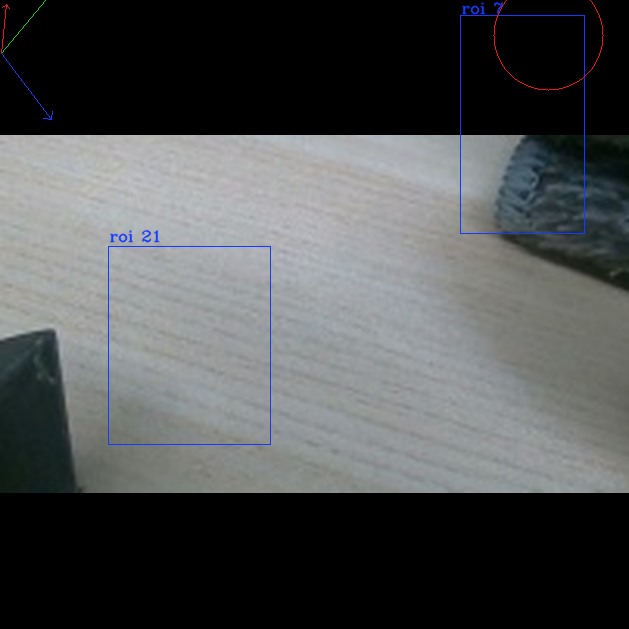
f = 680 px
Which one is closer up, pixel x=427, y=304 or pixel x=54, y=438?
Pixel x=54, y=438.
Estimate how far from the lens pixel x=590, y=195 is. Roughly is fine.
0.10 metres.
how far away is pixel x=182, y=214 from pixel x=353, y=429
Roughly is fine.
0.05 metres.
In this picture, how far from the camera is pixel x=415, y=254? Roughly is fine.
0.11 metres.
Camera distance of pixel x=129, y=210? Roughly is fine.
0.12 metres.
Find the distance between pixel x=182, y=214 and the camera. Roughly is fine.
0.12 metres.
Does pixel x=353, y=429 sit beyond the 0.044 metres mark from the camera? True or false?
True.
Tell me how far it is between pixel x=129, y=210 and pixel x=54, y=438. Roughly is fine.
0.05 metres.
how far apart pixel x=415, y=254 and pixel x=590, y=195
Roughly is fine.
0.03 metres.
